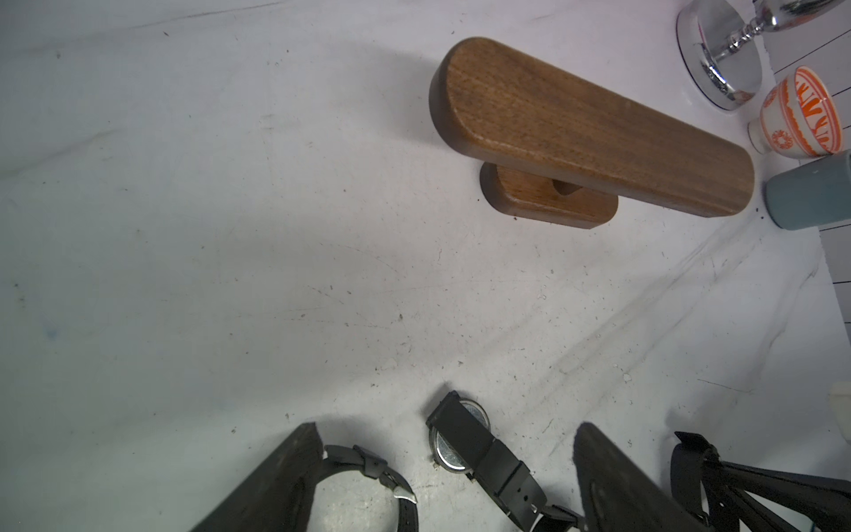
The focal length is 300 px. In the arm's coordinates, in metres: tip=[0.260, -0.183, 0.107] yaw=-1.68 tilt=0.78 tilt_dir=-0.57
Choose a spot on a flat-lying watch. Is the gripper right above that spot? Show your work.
Flat-lying watch: at (465, 443)
Where the gripper would land: (379, 390)
Gap right in the image ≈ 0.046 m
Gap up in the image ≈ -0.027 m
Image right, in the arm's axes = (cos(yaw), sin(yaw)) = (cos(-1.68), sin(-1.68)) = (-0.109, -0.994)
Image up, in the arm's axes = (-sin(yaw), cos(yaw)) = (0.994, -0.109)
Move = gap right × image right + gap up × image up = 0.046 × (-0.109, -0.994) + (-0.027) × (0.994, -0.109) = (-0.032, -0.043) m
New position = tip + move = (0.260, -0.183) + (-0.032, -0.043) = (0.228, -0.226) m
Length of the move = √((-0.032)² + (-0.043)²) = 0.054 m
Lined up (within 0.02 m)? 0.054 ≥ 0.02, so no
